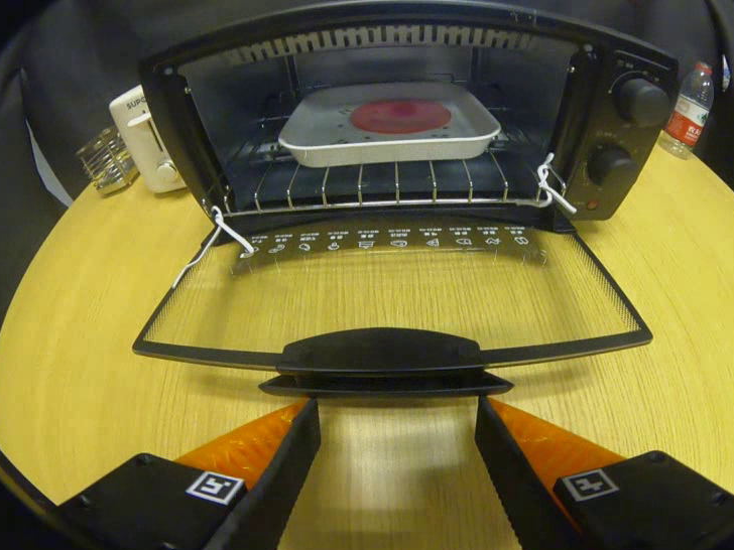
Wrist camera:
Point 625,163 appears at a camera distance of 14 cm.
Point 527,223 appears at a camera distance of 20 cm.
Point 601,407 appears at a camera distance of 13 cm.
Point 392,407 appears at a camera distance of 15 cm.
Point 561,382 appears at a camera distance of 14 cm.
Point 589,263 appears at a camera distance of 17 cm.
